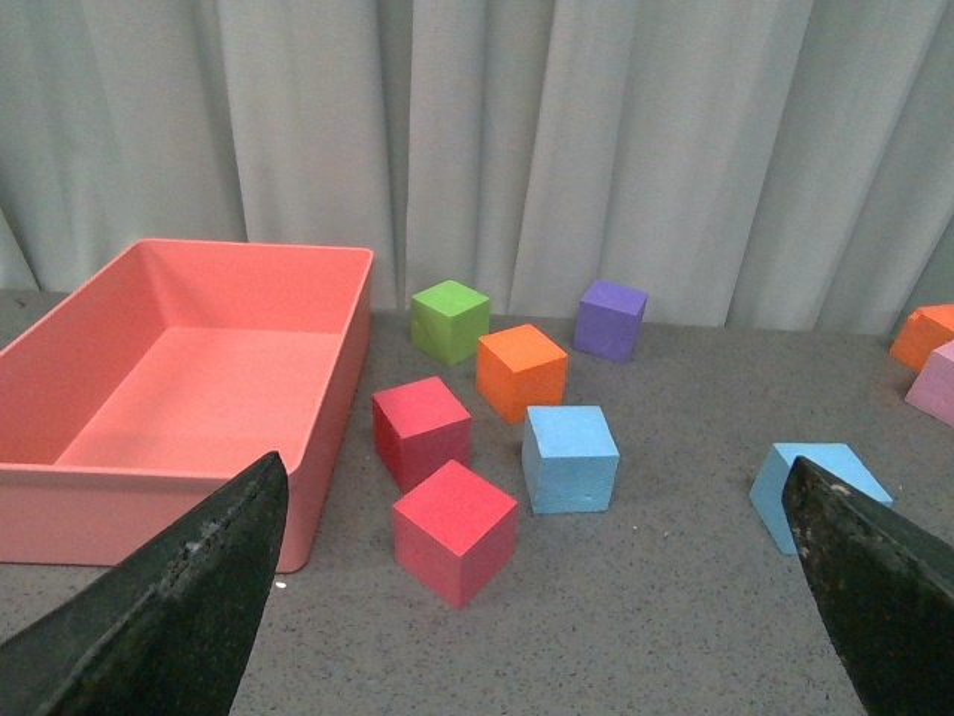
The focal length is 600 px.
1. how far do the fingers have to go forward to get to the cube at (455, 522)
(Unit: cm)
19.8 centimetres from the fingertips.
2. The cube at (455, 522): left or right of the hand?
Hmm, left.
